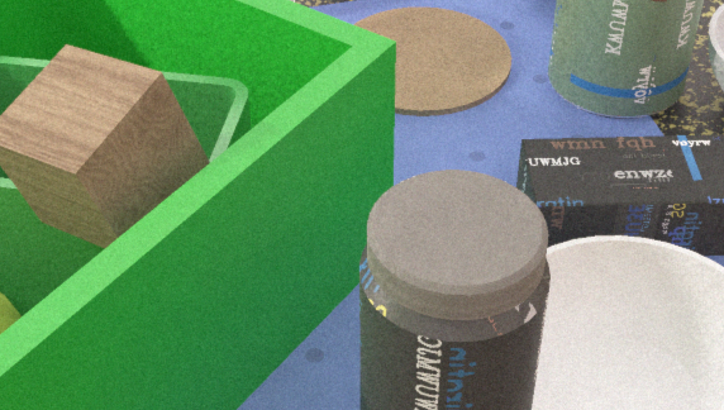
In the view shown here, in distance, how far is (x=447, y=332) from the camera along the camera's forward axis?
1.172 ft

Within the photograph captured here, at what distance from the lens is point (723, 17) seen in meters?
0.64

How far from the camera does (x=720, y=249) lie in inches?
21.80

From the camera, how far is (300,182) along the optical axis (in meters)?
0.46

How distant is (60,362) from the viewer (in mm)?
373

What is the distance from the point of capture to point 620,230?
1.783 ft

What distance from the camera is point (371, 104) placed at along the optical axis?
483 mm

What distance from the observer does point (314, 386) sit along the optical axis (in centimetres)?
50.0
